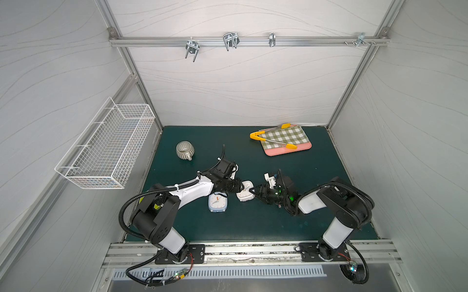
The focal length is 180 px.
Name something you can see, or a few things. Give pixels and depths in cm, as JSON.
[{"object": "pink tray checkered cloth", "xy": [278, 141], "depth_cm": 115.4}, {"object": "white wire basket", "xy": [105, 153], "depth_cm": 69.6}, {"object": "aluminium crossbar", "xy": [234, 40], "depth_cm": 75.7}, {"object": "aluminium base rail", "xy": [367, 252], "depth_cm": 77.2}, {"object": "yellow steel tongs", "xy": [254, 135], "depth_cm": 115.1}]
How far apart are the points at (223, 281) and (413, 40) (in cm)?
119.3
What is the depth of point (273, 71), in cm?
96.4
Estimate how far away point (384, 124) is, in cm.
82.0
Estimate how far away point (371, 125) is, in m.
0.893
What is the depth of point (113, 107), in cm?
75.8
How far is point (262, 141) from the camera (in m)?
1.144
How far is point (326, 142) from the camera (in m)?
1.168
